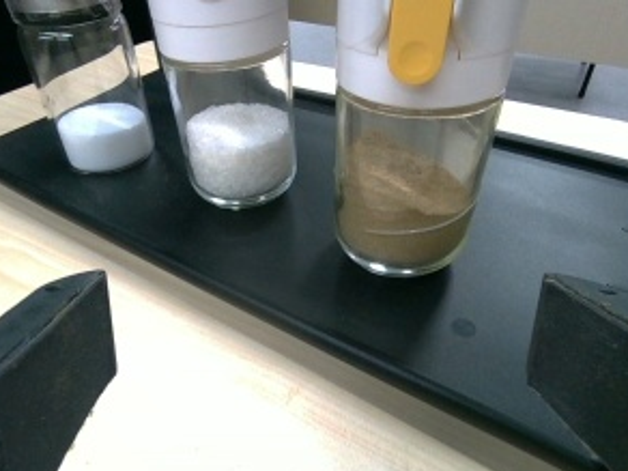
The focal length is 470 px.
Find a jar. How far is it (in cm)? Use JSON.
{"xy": [74, 31], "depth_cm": 23.6}
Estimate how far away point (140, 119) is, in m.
0.287
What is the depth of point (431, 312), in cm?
19.2
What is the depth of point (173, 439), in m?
0.167
